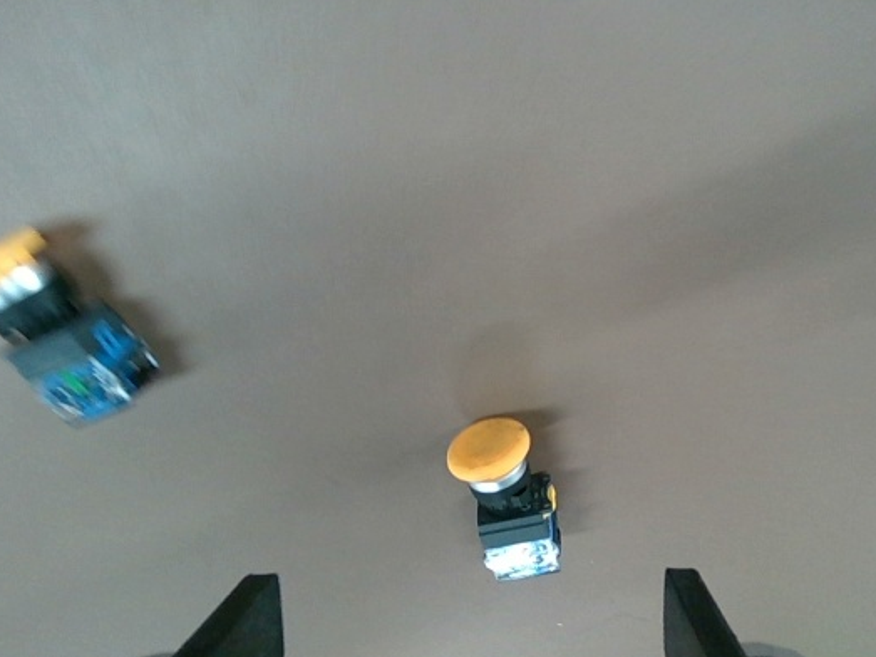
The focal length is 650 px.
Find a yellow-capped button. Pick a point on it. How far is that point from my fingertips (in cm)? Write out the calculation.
Where the fingertips would meet: pixel (477, 586), depth ≈ 16.4 cm
Yellow-capped button: pixel (491, 446), depth ≈ 28.9 cm
Ahead = object depth - fingertip depth = 28.9 - 16.4 = 12.5 cm
Right of the fingertips ≈ -0.1 cm
Down from the fingertips ≈ -1.5 cm
Straight-line distance = sqrt(ahead^2 + right^2 + down^2) = sqrt(12.5^2 + (-0.1)^2 + (-1.5)^2) = 12.6 cm
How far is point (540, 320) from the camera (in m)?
0.28
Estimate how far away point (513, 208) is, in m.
0.26
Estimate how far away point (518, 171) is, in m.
0.25
